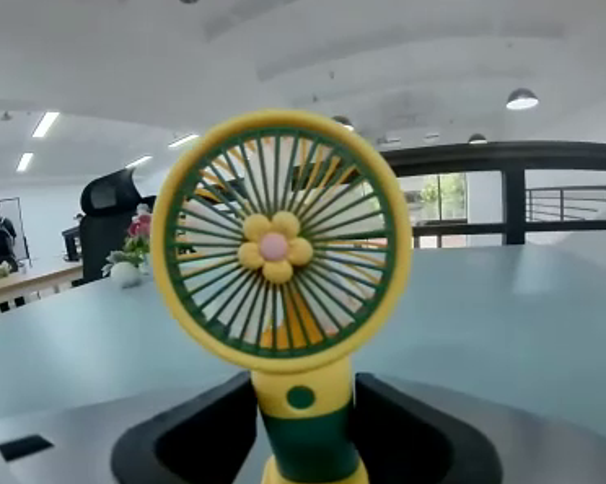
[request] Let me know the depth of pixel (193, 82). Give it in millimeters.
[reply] 3096 mm
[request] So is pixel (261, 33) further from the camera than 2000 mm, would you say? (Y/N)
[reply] Y
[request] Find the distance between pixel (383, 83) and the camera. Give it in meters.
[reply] 4.13 m
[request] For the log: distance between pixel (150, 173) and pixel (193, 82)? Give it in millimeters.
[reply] 3918 mm
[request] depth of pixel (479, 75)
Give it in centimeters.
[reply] 350 cm
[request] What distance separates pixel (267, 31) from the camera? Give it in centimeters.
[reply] 284 cm
